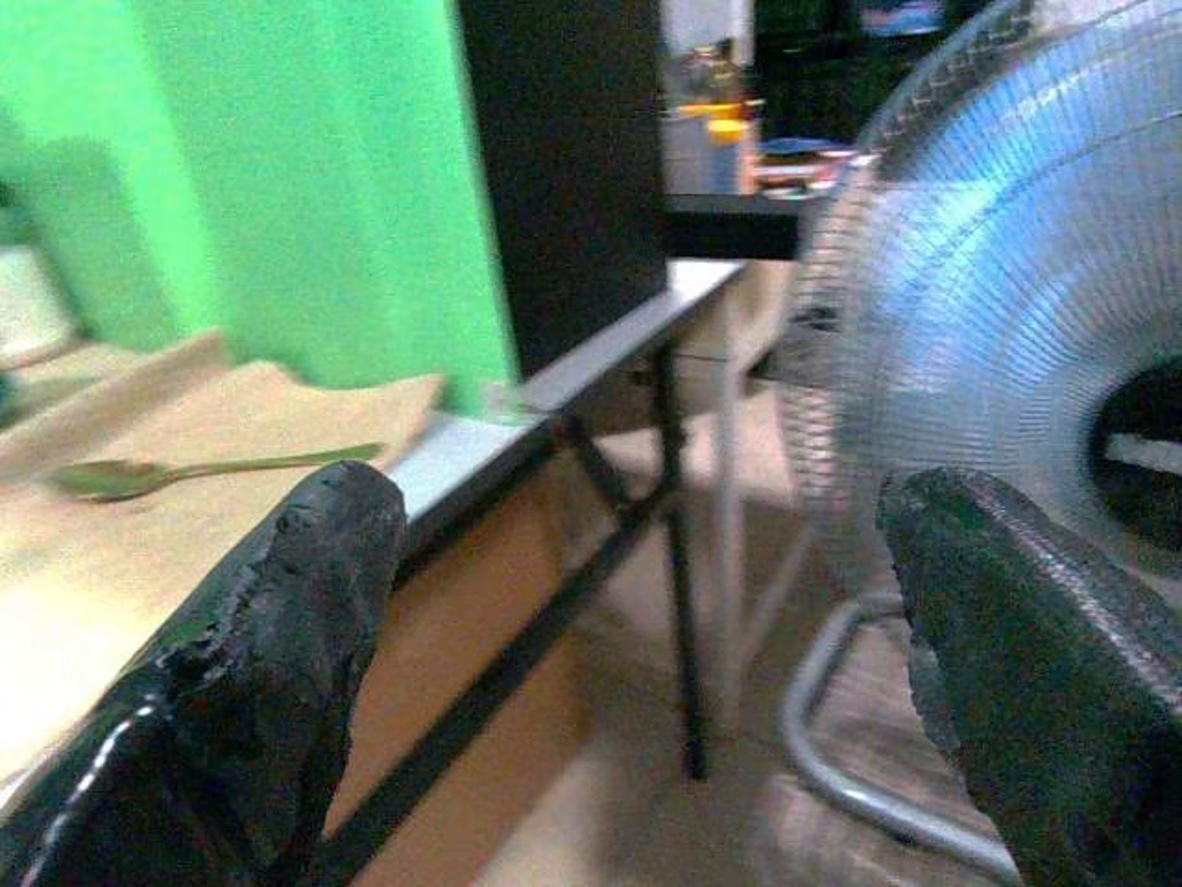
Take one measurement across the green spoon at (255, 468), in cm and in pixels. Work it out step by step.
Real span: about 18.7 cm
Endpoints: (56, 485), (373, 459)
Span in pixels = sqrt((373 - 56)^2 + (485 - 459)^2) = 318 px
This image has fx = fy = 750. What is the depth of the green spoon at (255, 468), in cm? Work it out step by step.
Distance = focal length * real span / span in pixels = 750 * 18.7 / 318 = 44.1 cm
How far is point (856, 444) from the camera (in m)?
0.416
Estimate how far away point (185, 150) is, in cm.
47.5
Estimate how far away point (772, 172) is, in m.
0.890
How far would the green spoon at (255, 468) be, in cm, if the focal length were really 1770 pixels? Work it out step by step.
Distance = focal length * real span / span in pixels = 1770 * 18.7 / 318 = 104.1 cm
